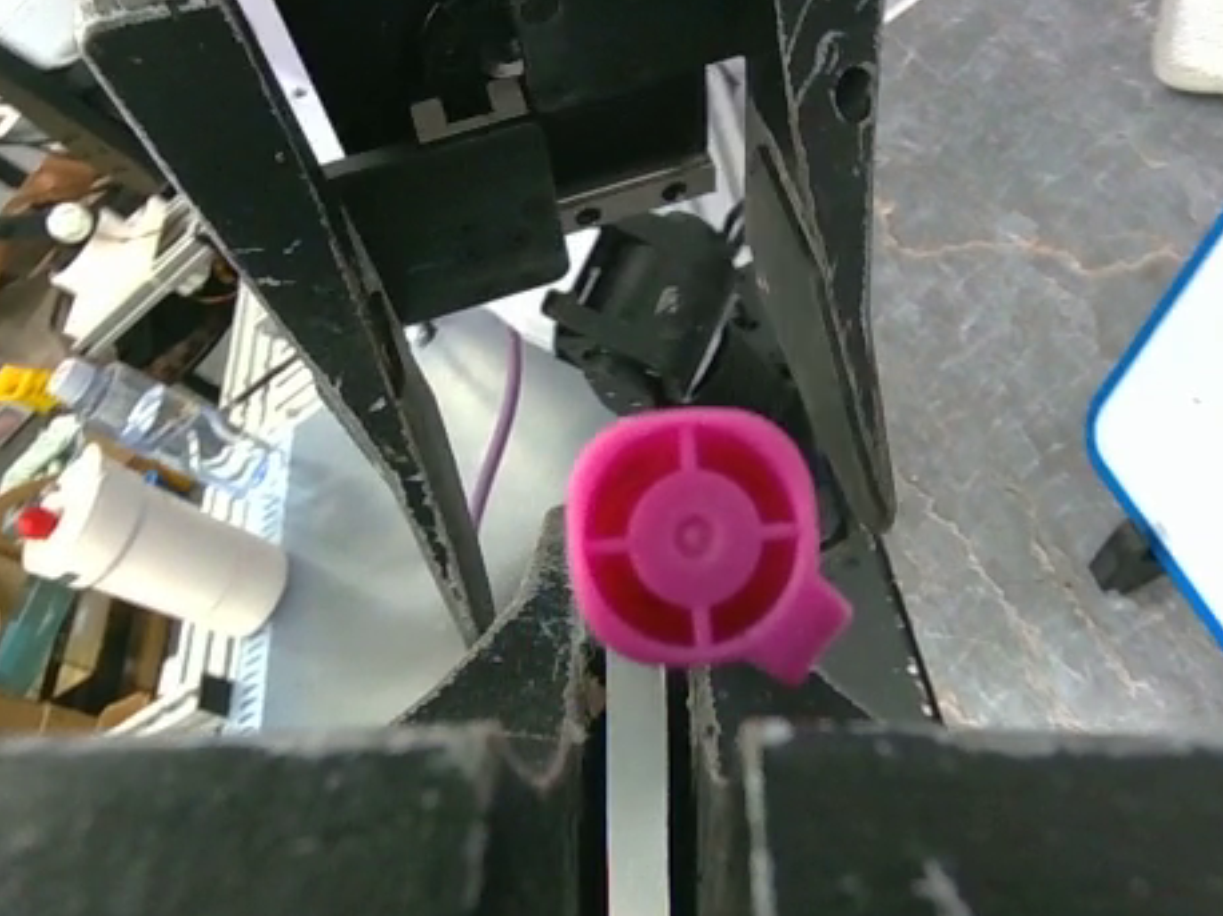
the pink-capped marker grasp width (centimeters): 2
the pink-capped marker camera range (centimeters): 8
